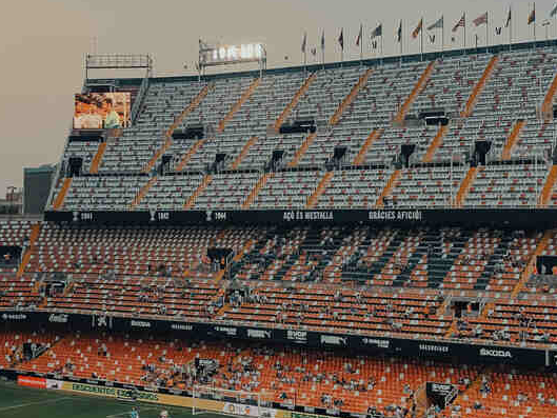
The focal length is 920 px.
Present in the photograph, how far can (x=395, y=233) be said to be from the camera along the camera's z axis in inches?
2925

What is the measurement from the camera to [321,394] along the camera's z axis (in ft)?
209

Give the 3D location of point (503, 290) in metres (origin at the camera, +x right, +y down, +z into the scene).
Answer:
(15.62, 5.62, 63.45)

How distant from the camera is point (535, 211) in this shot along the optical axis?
65.9 meters

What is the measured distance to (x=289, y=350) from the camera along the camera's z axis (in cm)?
6899

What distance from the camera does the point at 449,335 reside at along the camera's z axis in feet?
200

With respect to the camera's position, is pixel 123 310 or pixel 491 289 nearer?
pixel 491 289

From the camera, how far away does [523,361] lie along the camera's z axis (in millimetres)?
56797

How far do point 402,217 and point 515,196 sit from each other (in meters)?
8.75

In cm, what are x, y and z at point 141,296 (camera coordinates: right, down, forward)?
(-1147, 732, 7697)

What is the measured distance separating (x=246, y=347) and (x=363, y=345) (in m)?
11.4

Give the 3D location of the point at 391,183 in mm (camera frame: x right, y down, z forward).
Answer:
(9546, -2140, 77469)

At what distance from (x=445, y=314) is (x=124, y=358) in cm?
2695

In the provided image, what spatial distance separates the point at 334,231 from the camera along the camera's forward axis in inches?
3049

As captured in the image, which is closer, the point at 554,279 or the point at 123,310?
the point at 554,279

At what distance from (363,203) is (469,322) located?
18.1 metres

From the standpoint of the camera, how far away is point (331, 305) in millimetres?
68410

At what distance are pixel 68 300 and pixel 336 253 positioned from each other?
2354 centimetres

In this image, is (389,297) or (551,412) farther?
(389,297)

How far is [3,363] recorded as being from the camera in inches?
3067

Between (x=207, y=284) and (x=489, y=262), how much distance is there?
23.3 metres
